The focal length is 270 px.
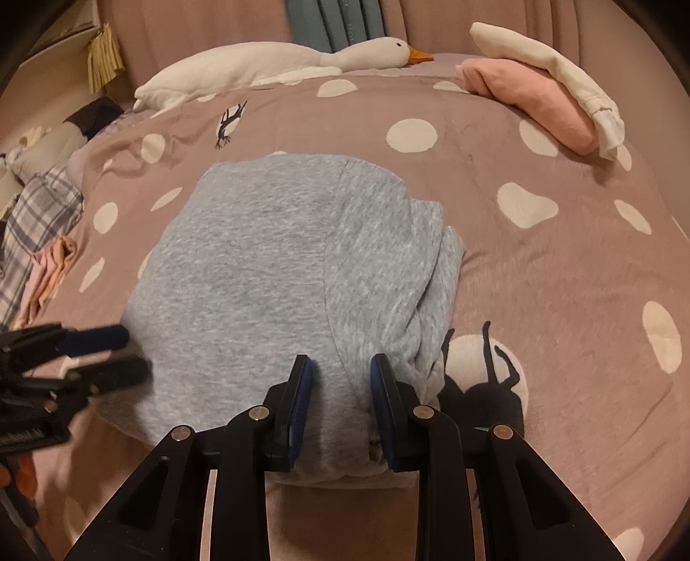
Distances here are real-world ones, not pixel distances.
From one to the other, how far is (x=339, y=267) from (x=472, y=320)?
0.08 meters

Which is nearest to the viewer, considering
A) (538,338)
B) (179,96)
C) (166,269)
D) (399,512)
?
(399,512)

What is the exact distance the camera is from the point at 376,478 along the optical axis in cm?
9.9

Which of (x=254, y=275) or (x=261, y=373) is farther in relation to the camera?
(x=254, y=275)

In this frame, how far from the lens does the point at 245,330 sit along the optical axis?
0.437 feet

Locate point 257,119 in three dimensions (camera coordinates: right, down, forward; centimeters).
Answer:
(-14.5, -29.4, 35.4)

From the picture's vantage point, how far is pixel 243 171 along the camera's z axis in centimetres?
19.8

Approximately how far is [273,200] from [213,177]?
0.10m

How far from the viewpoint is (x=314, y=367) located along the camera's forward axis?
0.12m

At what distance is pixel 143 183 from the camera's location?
1.288 ft

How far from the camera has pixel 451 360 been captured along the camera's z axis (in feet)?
0.43

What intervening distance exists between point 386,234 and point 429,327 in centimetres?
5.5

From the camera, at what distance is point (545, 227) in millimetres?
176

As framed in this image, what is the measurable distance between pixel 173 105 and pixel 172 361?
637 mm

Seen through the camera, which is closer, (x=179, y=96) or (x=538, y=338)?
(x=538, y=338)

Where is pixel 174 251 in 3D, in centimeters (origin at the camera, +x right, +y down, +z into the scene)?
(-12.6, -3.3, 16.5)

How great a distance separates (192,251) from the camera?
0.16 metres

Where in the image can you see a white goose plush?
[268, 65]
